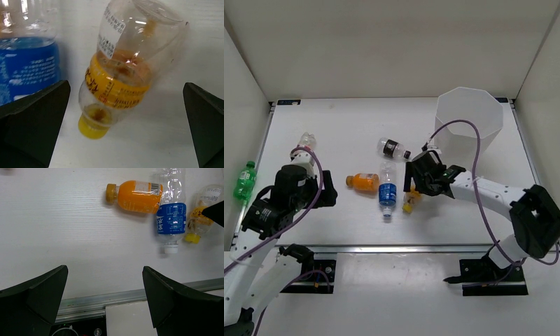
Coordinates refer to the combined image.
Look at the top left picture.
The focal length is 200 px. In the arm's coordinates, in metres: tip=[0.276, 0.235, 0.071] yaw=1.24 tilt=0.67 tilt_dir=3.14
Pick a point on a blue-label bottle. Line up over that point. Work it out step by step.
Blue-label bottle: at (17, 38)
Going straight down, the gripper lands at: (127, 86)
Gap right in the picture ≈ -0.114 m
Gap up in the picture ≈ 0.032 m
Picture right, in the arm's axes = (cos(yaw), sin(yaw)) = (cos(1.24), sin(1.24)) = (0.325, 0.946)
Picture up, in the arm's axes = (-sin(yaw), cos(yaw)) = (-0.946, 0.325)
Move = gap right · picture right + gap up · picture up = -0.114 · (0.325, 0.946) + 0.032 · (-0.946, 0.325) = (-0.067, -0.097) m
Goal = tip + move = (0.276, 0.235) + (-0.067, -0.097) = (0.209, 0.138) m
Distance to move = √((-0.067)² + (-0.097)²) = 0.118 m
Already lined up (within 0.02 m)? 0.118 ≥ 0.02, so no
